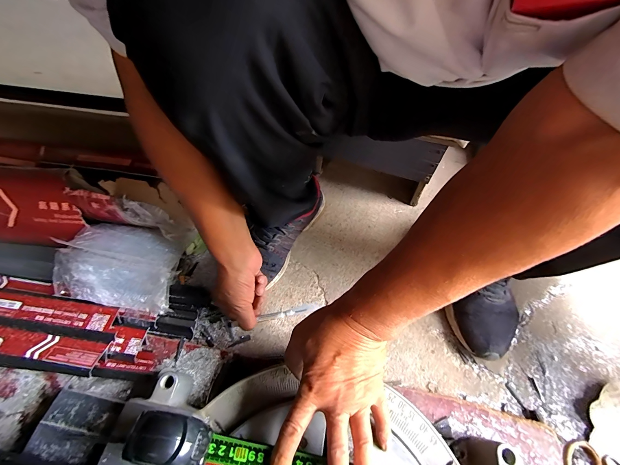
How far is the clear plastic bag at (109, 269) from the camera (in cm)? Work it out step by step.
Edges: (55, 253), (172, 276)
Actual span: about 18.3 cm
Span in the image = sqrt((172 - 55)^2 + (276 - 253)^2) = 119 px
Focal length: about 280 px
Depth = focal length * actual span / span in the image = 280 * 18.3 / 119 = 43.1 cm
